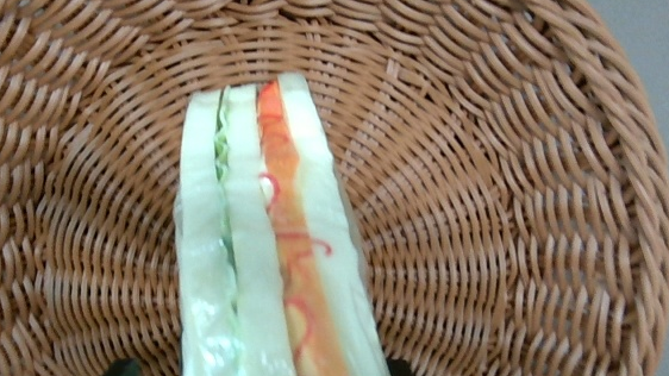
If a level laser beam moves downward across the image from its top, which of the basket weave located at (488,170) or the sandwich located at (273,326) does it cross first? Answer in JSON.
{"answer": "the basket weave"}
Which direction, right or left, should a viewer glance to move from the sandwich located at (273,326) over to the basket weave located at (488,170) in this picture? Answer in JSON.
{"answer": "right"}
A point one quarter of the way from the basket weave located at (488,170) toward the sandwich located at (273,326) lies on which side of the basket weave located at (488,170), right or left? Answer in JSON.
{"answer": "left"}
